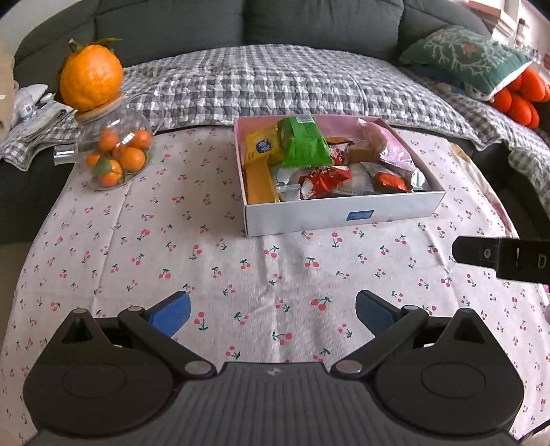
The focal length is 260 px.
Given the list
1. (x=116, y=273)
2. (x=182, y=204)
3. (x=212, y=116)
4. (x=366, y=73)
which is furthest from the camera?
(x=366, y=73)

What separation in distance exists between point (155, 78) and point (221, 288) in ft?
1.62

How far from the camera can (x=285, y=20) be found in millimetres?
617

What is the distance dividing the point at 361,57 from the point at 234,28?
0.44 m

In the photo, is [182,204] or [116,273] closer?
[116,273]

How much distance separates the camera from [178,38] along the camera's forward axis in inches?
24.83

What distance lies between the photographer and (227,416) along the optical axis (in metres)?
0.04

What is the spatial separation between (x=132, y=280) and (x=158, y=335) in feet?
0.65

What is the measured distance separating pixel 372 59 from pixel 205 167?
0.73m

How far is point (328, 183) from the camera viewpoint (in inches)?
11.33

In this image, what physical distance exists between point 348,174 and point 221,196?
0.506 feet

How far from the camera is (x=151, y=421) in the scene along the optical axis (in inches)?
1.50

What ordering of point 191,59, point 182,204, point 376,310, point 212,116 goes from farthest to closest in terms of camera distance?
point 191,59, point 212,116, point 182,204, point 376,310

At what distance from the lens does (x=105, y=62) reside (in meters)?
0.22

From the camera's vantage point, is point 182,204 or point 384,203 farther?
point 182,204

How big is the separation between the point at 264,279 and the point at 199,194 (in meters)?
0.15

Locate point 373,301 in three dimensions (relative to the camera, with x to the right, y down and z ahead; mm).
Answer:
(48, 33, 113)

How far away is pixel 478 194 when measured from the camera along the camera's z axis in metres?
0.34

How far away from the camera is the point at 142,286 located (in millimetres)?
234

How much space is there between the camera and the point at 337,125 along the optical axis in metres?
0.38

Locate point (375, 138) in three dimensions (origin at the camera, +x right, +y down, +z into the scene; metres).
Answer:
(0.133, -0.124, 0.297)

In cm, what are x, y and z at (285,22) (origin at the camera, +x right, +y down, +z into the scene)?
(4.0, -68.9, 62.1)

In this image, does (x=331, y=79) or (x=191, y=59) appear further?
(x=191, y=59)
